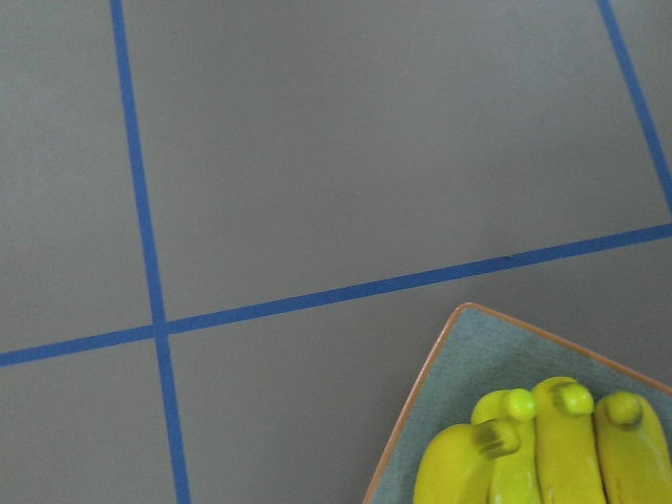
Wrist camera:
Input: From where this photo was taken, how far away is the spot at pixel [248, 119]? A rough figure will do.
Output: Around 40 centimeters.
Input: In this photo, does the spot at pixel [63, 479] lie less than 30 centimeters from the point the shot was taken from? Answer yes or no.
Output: No.
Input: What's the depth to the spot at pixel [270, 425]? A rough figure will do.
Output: About 36 centimeters.
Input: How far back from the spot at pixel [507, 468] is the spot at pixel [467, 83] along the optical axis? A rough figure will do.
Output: The spot at pixel [467, 83] sits 12 centimeters further back.
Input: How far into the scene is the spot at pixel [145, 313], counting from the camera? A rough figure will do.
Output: It's about 37 centimeters away.
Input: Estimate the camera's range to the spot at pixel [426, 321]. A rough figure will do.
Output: Roughly 36 centimeters.
